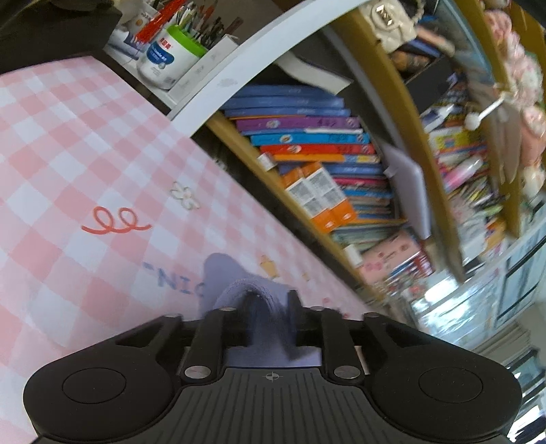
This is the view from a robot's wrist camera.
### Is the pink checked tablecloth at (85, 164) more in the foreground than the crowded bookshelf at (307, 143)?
Yes.

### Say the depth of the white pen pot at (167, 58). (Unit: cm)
About 30.6 cm.

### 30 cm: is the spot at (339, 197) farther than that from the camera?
Yes.

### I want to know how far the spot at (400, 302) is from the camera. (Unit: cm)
About 70.1 cm.

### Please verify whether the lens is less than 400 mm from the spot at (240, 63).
Yes.

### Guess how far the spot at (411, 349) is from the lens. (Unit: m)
About 0.062 m.

